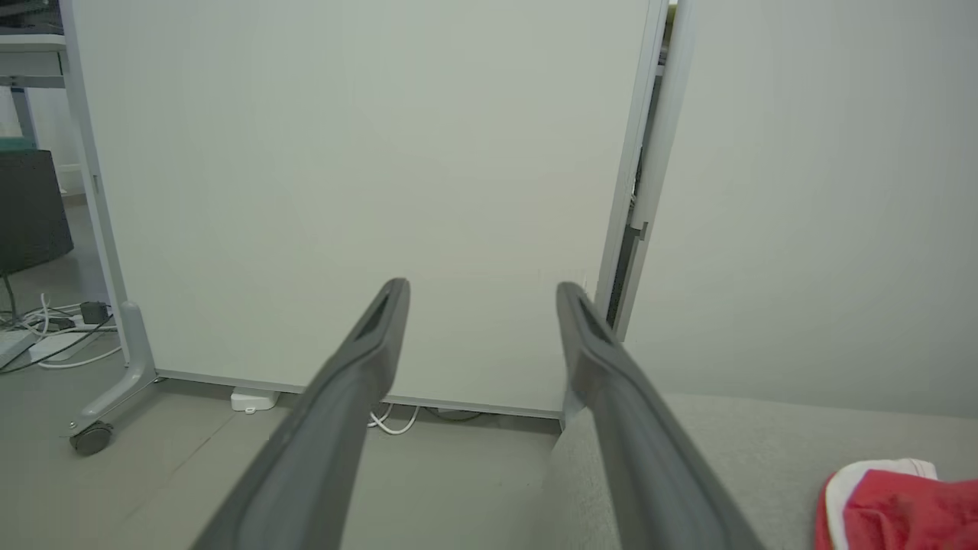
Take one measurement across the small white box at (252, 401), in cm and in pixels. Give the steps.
Physical size ≈ 10.0 cm
Edges: (230, 399), (275, 404)
Size in the image = √((275 − 230)² + (404 − 399)²) = 45 px
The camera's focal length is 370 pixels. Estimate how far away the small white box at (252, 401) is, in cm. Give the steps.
Distance from the camera = focal length × physical size / size in the image = 370 × 10.0 / 45 = 82.2 cm
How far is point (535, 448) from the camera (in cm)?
81.1
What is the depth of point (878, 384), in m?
0.74
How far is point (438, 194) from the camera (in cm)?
66.5
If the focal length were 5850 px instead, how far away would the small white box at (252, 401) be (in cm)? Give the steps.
Distance from the camera = focal length × physical size / size in the image = 5850 × 10.0 / 45 = 1300.0 cm
